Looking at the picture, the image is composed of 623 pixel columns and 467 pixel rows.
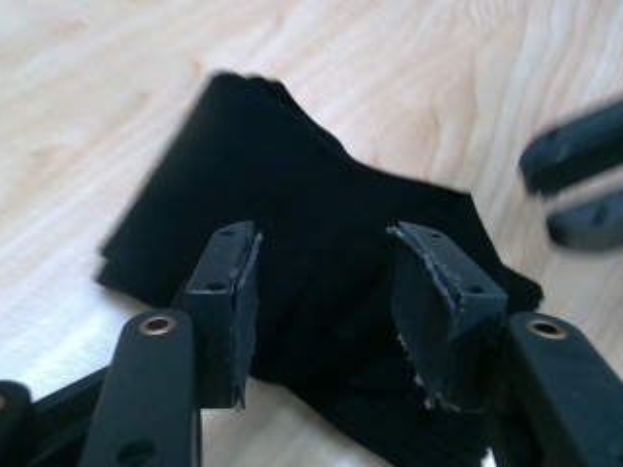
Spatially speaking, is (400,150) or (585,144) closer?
(585,144)

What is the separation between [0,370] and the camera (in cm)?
11.6

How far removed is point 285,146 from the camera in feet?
0.550

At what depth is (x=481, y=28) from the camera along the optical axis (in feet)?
0.868

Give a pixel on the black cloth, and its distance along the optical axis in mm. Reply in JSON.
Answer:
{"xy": [310, 216], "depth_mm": 154}

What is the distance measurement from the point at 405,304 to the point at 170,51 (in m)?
0.174

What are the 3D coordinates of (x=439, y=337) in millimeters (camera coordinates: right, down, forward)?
(23, 19, 79)

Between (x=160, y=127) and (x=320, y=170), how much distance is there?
71 millimetres

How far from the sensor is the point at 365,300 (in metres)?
0.130

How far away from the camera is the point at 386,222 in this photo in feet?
0.529

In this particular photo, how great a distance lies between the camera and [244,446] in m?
0.120

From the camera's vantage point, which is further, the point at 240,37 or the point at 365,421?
the point at 240,37

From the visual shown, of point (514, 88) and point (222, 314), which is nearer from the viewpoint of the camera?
point (222, 314)

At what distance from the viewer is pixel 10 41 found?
18.4 cm

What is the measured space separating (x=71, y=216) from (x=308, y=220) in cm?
8.6

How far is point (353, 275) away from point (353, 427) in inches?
1.75

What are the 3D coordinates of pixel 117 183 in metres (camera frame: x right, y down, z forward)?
(-0.074, -0.019, 0.157)

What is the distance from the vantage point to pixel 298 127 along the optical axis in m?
0.173
